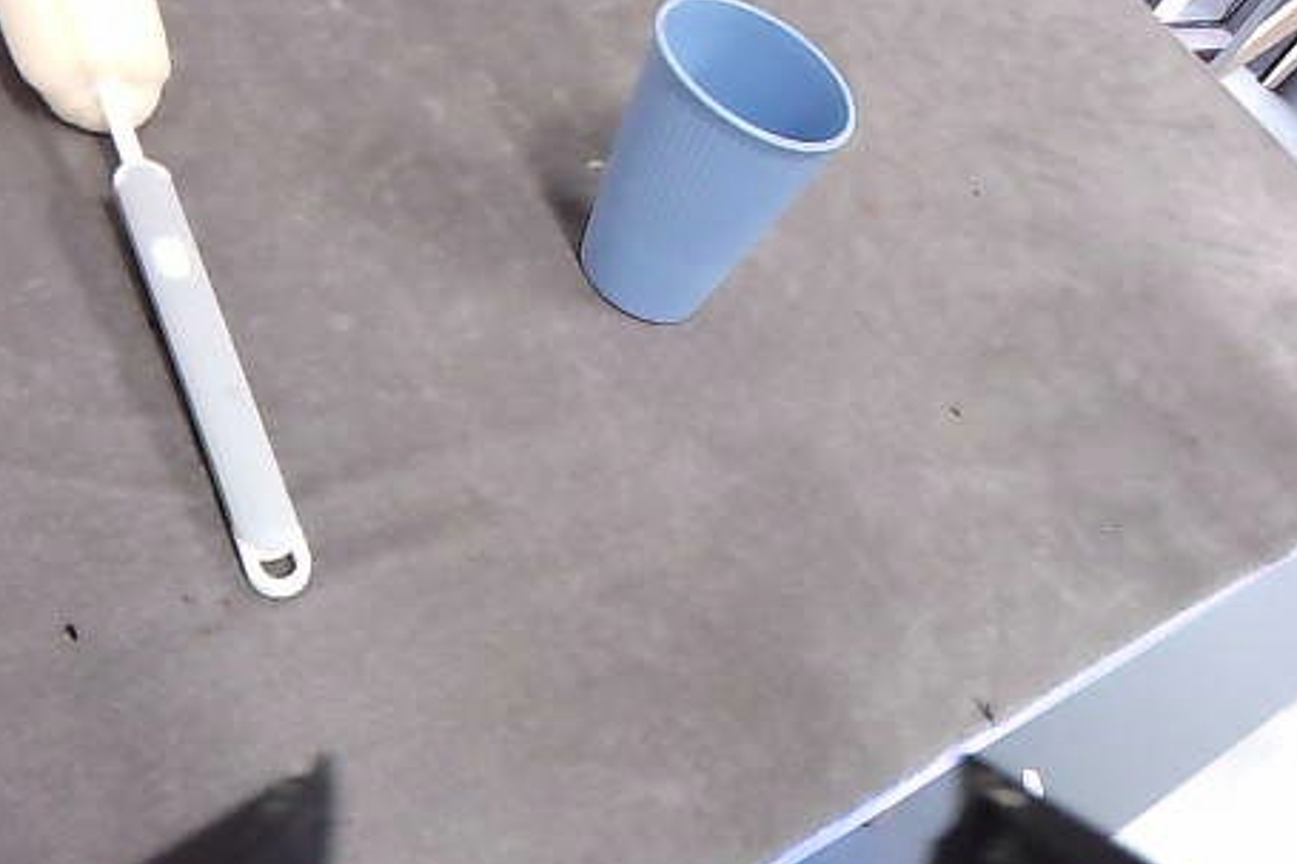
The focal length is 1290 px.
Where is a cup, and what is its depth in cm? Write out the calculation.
Location: (771, 81)
Opposite edges: (669, 322), (773, 17)
Span in pixels = sqrt((773 - 669)^2 + (322 - 17)^2) = 322 px
True span ≈ 12.4 cm
Distance from the camera = focal length * true span / span in pixels = 1290 * 12.4 / 322 = 49.7 cm
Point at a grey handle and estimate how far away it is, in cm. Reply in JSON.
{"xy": [263, 523], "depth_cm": 39.2}
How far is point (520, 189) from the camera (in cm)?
55.5
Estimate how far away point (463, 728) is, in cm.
39.4
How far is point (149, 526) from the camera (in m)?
0.389
